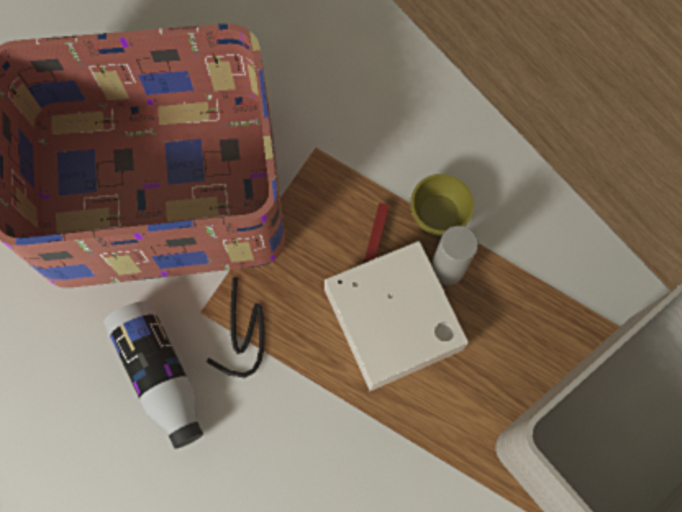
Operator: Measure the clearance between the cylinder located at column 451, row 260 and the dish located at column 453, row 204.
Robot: 1 cm.
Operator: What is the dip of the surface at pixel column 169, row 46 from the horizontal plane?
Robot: 90°.
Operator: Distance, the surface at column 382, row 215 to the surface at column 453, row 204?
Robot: 8 cm.
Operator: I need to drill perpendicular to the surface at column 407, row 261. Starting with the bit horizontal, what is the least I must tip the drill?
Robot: 90°.
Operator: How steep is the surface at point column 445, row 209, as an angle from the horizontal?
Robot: 1°.
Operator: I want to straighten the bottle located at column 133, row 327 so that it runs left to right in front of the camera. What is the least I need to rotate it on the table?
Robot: 63°.
